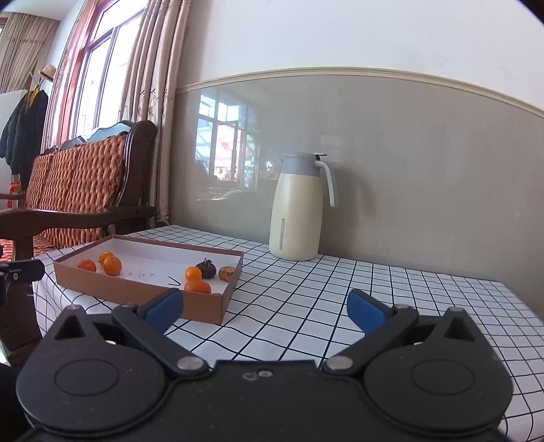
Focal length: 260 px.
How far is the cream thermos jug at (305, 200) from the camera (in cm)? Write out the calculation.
True size ≈ 27.6 cm
Opposite edges: (295, 260), (313, 154)
Size in pixels = √((313 - 295)² + (260 - 154)²) = 108 px
Distance = focal length · true size / size in pixels = 260 · 27.6 / 108 = 66.4 cm
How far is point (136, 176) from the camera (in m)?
0.872
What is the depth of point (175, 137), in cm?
95.1
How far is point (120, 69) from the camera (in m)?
1.250
